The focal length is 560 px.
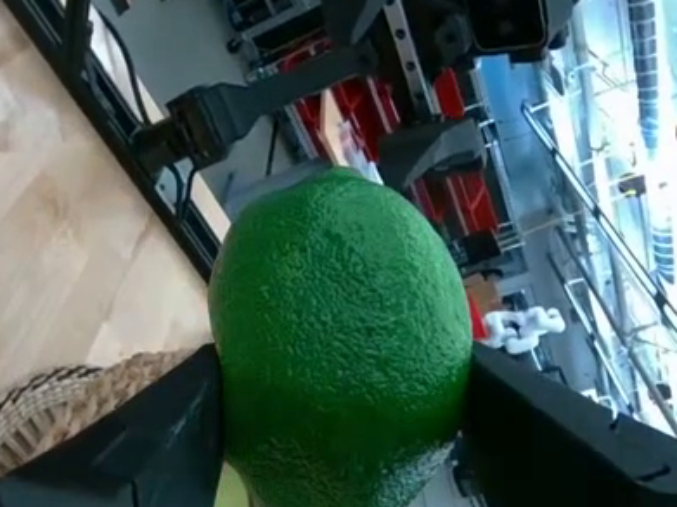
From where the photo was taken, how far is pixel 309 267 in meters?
0.090

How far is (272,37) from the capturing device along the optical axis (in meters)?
4.091

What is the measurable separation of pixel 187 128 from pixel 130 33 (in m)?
2.336

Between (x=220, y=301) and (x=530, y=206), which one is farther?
(x=530, y=206)

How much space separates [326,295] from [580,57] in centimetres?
538.2

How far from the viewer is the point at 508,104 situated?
5236mm

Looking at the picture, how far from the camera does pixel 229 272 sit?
0.095 meters

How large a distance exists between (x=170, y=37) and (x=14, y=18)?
2793mm

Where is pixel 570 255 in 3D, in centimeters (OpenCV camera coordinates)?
(220.4, 2.2, 560.1)

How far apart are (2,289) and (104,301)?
0.128m

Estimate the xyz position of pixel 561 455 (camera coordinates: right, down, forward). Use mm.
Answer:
(28, 25, 72)

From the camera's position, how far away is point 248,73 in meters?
4.236

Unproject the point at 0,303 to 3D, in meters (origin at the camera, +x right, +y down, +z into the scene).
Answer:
(-0.274, 0.041, 0.427)

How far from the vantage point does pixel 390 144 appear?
1.148ft

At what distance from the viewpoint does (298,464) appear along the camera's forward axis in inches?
3.47

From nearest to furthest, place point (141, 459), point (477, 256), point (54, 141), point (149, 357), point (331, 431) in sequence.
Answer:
point (141, 459)
point (331, 431)
point (149, 357)
point (54, 141)
point (477, 256)

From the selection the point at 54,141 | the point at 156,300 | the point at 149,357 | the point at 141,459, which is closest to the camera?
the point at 141,459

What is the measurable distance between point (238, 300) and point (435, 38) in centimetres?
28.3

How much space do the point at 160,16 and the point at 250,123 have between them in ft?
9.187

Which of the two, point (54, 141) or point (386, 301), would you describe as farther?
point (54, 141)

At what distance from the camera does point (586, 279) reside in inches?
220.25

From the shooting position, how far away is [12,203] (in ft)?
1.558

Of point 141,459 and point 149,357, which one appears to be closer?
point 141,459
